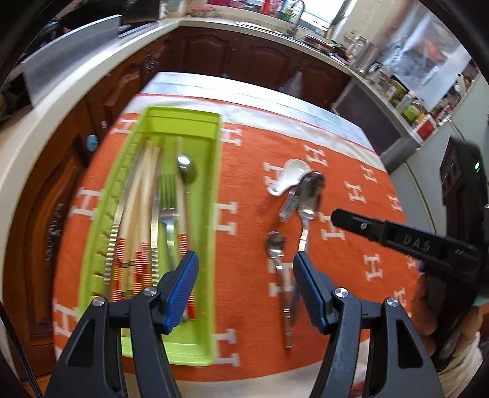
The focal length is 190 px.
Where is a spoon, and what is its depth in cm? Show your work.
Location: (294, 170)
Opposite edges: (281, 172), (295, 185)
Span in pixels = sqrt((295 - 281)^2 + (185 - 172)^2) = 19 px
True span: about 2.9 cm
Depth = focal length * true span / span in pixels = 190 * 2.9 / 19 = 29.0 cm
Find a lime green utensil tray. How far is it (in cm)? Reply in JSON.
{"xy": [191, 344], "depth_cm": 14.5}
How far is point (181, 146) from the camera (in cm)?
25.7
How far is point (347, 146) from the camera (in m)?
0.407
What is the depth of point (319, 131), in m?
0.392
